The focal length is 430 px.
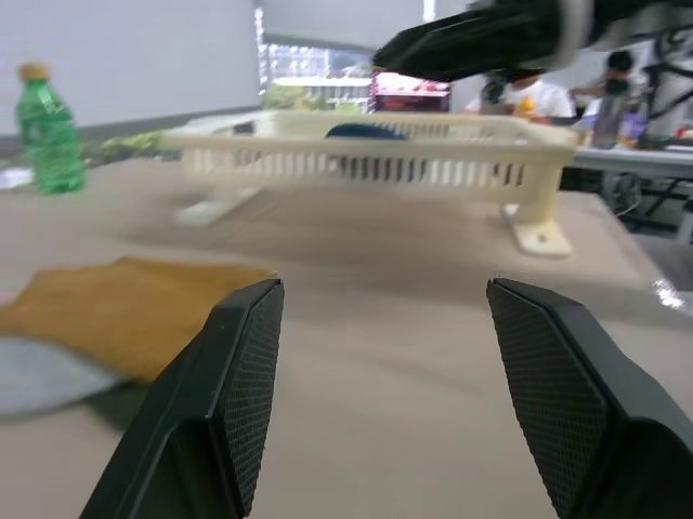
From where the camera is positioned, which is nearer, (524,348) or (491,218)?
(524,348)

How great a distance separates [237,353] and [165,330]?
181mm

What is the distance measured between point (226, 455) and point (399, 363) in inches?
6.84

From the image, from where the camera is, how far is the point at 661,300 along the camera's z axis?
11.46 inches

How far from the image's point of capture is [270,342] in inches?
3.49

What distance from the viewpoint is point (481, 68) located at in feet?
0.796

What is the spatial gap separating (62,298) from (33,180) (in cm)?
41.0

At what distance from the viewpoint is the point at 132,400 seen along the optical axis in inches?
7.97

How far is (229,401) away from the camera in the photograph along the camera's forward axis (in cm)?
6.2

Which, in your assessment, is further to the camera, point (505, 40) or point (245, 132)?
point (245, 132)

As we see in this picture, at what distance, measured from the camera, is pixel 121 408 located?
19.8 centimetres

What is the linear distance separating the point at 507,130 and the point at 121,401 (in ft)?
1.523

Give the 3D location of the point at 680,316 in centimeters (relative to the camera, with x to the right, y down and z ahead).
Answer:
(21.6, 3.5, 27.1)

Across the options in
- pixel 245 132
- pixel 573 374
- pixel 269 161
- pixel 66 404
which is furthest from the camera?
pixel 245 132

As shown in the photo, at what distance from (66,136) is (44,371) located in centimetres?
43.3

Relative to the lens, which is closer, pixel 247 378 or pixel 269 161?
pixel 247 378

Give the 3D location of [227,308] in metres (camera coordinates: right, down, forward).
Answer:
(-0.022, 0.009, 0.079)

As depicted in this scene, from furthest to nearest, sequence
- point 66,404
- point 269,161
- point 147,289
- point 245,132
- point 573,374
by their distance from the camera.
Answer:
point 245,132
point 269,161
point 147,289
point 66,404
point 573,374

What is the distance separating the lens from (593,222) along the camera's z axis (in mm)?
432

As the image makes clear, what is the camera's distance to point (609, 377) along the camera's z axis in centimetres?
6.2

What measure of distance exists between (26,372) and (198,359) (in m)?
0.210

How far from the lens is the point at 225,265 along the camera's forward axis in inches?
12.92

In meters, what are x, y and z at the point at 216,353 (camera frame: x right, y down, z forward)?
(-0.021, 0.015, 0.069)
